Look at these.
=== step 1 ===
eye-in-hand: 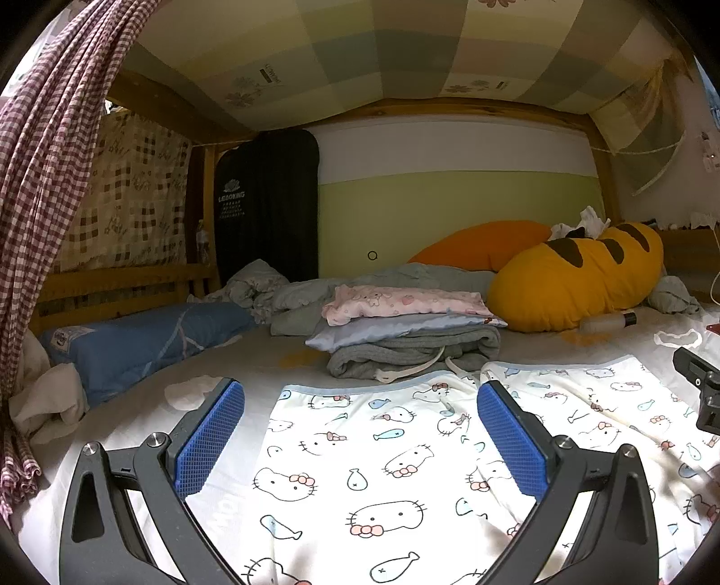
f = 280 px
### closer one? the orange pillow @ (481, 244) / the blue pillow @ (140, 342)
blue pillow

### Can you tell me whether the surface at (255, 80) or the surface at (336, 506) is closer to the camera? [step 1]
surface at (336, 506)

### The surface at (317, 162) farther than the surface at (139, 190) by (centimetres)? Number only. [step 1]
38.0

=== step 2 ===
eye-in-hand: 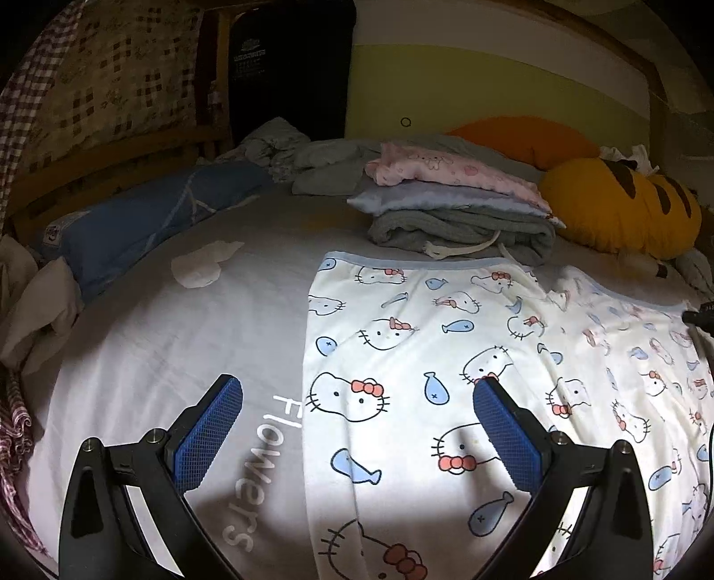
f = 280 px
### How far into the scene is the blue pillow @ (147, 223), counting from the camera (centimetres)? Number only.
37.0

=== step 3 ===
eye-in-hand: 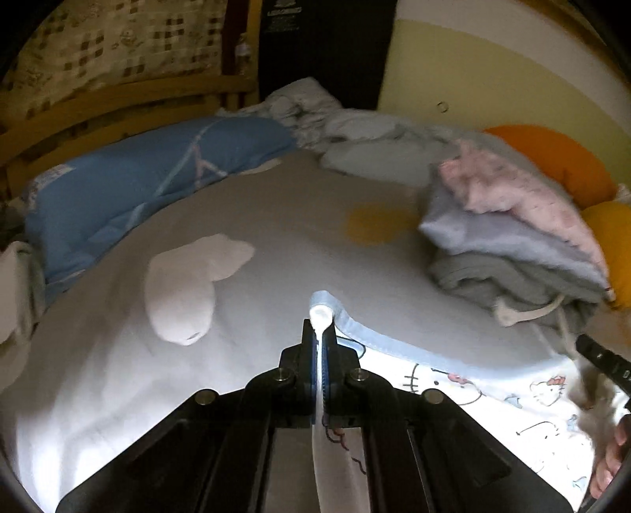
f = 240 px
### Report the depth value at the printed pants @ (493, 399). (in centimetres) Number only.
12.4

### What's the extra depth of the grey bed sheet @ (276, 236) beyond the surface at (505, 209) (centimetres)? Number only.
9.7

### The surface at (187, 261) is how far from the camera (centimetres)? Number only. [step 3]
21.8

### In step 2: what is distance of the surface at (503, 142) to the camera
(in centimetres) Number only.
68.3

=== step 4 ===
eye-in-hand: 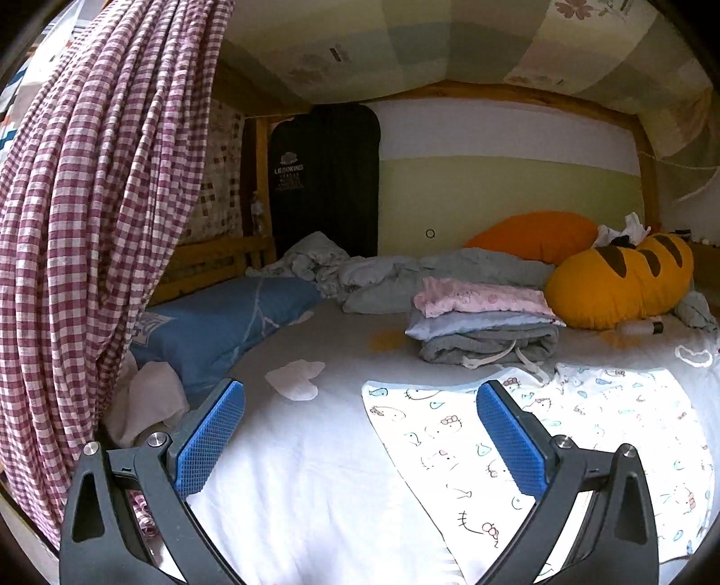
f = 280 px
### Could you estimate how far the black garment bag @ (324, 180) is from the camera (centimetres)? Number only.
109.8

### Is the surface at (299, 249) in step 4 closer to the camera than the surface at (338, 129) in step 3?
No.

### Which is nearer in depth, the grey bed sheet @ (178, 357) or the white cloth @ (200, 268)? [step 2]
grey bed sheet

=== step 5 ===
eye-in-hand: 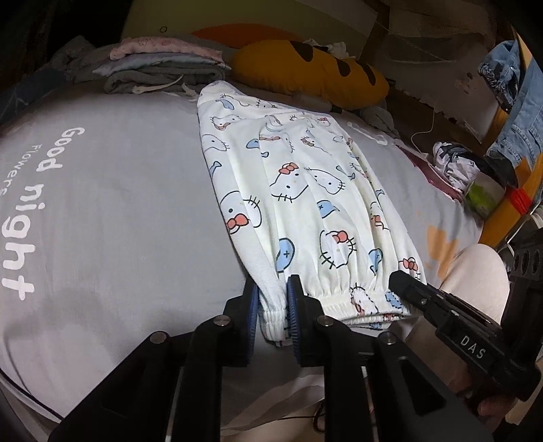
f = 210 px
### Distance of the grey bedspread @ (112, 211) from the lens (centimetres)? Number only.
10.8

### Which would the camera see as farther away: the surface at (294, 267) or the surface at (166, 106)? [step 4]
surface at (294, 267)

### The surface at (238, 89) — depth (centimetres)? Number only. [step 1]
64.4

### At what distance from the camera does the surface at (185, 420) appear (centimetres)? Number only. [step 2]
7.1

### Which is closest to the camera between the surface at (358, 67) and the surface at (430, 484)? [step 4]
surface at (430, 484)

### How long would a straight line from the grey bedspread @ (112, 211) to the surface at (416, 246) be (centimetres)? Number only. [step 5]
29.6

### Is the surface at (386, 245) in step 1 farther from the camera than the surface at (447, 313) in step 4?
Yes.

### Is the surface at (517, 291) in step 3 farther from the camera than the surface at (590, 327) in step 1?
No.

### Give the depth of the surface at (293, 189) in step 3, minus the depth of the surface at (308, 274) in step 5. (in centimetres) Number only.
25.5

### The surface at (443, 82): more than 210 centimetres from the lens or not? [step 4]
No.

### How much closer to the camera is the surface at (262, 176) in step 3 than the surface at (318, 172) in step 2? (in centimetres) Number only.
20.0

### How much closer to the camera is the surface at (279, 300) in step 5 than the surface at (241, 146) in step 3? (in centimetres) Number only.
33.7

